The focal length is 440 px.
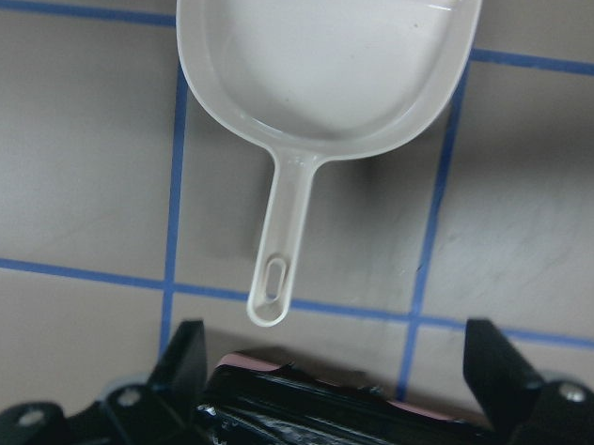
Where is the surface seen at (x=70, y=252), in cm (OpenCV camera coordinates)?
(-21.5, 2.8, 42.1)

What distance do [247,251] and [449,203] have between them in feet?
0.62

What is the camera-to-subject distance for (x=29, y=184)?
0.41m

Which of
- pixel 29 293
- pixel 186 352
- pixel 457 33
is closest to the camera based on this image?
pixel 186 352

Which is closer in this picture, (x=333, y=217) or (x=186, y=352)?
(x=186, y=352)

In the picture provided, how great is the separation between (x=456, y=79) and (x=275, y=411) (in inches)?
12.29

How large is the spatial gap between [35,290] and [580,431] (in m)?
0.47

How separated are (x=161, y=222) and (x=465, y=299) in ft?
0.96

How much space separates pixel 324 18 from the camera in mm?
365

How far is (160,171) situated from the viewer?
402mm

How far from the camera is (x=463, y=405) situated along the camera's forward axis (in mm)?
430

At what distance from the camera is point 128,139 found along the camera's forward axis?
15.67 inches

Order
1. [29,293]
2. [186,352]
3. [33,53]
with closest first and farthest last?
[186,352] < [33,53] < [29,293]

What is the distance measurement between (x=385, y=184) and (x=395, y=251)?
62 millimetres

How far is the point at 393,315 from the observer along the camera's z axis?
41.6cm

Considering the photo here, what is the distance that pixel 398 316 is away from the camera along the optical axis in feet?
1.36

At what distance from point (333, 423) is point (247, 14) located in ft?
1.14

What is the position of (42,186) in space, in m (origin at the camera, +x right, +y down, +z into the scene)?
(-0.236, -0.034, 0.411)

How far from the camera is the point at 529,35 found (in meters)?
0.36

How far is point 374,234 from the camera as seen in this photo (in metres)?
0.40

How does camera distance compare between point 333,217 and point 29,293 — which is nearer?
point 333,217

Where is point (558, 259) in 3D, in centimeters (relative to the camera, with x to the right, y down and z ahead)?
(23.9, 3.4, 39.7)

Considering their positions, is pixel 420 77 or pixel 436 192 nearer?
pixel 420 77
